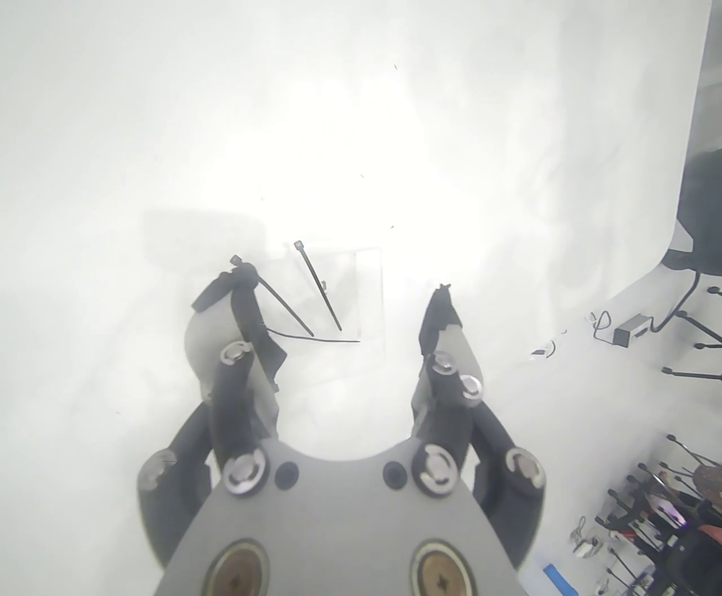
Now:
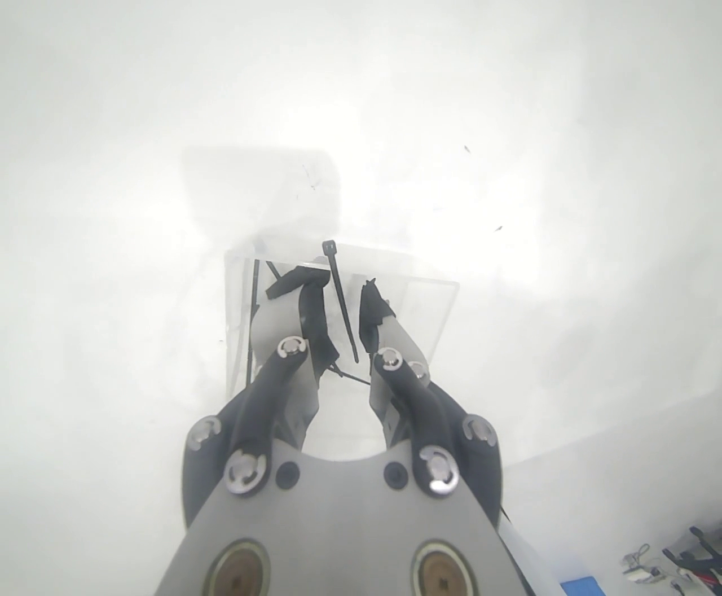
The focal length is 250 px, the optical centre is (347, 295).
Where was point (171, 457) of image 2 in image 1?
[133, 453]
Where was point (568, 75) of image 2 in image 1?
[413, 136]
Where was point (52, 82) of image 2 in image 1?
[56, 121]
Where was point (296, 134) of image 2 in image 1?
[248, 163]
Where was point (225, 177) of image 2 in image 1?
[194, 191]
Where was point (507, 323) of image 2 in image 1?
[410, 294]
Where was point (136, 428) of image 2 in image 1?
[98, 423]
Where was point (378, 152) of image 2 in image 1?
[306, 177]
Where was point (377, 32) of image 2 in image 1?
[297, 106]
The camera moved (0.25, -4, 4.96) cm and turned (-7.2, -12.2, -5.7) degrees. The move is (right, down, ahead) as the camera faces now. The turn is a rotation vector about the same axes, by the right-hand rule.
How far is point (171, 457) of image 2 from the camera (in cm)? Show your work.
In image 1: (133, 453)
Lens distortion: small
Corrected for the turn = (133, 453) rotated by (7.2, 12.2, 5.7) degrees = (211, 379)
Shift in y = 379 - 457 = -78 px
Pixels from centre = 379 - 295 = 84 px
Depth = (focal length * move down - pixels from centre * move ahead) / shift = (250 * (-4) - 84 * 4.96) / (-78) = (-1000 - 416.64) / (-78) = -1416.64 / (-78) = 18.2 cm
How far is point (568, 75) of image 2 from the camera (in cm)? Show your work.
In image 1: (413, 136)
Lens distortion: small
Corrected for the turn = (413, 136) rotated by (7.2, 12.2, 5.7) degrees = (506, 81)
Shift in x = 506 - 568 = -62 px
Pixels from centre = 506 - 347 = 159 px
Depth = (focal length * move right - pixels from centre * move ahead) / shift = (250 * 0.25 - 159 * 4.96) / (-62) = (62.5 - 788.64) / (-62) = -726.14 / (-62) = 11.7 cm
